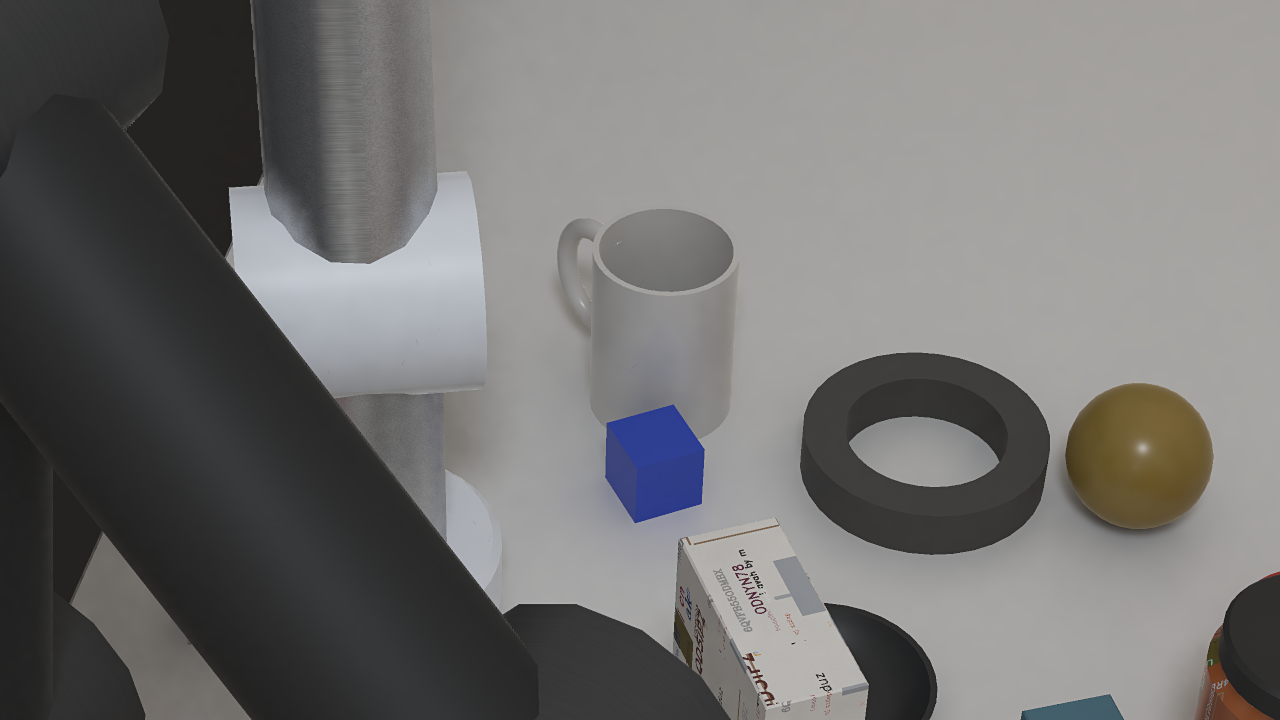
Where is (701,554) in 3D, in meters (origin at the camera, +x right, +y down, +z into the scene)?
(0.022, 0.071, 1.022)

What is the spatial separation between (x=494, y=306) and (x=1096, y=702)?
16.07 inches

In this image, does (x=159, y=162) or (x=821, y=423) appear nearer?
(x=821, y=423)

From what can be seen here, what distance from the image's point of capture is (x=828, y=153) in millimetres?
1519

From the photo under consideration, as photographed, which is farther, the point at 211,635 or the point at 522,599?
the point at 522,599

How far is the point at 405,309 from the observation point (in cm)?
110.1

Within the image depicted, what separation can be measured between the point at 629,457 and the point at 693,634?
25.0cm

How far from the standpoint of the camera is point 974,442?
4.405 feet

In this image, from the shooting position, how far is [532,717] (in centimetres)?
72.2

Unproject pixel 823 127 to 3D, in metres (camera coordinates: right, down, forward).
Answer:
(0.100, -0.127, 1.538)

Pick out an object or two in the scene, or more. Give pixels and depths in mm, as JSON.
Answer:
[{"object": "mug", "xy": [656, 327], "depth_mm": 1288}]

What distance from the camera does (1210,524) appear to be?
1.303 metres

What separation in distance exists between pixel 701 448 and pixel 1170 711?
0.240m

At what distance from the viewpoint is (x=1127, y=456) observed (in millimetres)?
1257

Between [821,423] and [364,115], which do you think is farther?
[821,423]

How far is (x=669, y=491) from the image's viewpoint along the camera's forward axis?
129.0 cm

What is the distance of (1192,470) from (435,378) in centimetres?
35.9

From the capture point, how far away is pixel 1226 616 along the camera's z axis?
107.5 centimetres
